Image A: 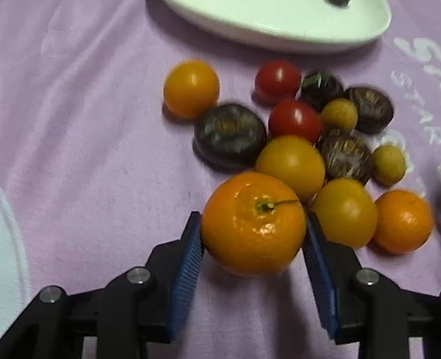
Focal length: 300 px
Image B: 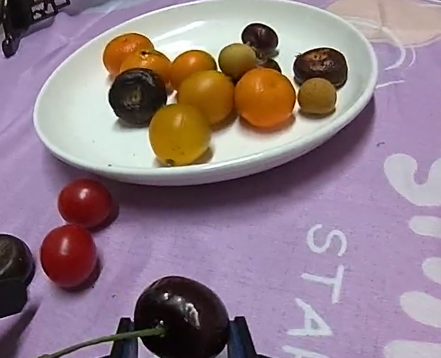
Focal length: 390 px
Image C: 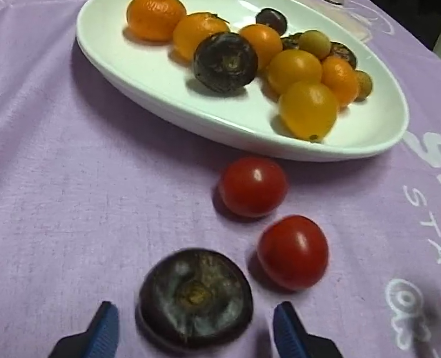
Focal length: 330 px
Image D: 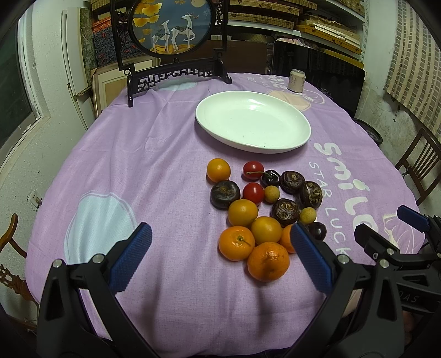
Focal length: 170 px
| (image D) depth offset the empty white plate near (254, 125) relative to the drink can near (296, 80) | -17 cm |
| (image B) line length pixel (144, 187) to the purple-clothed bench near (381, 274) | 15 cm |
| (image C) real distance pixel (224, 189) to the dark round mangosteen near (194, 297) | 6 cm |
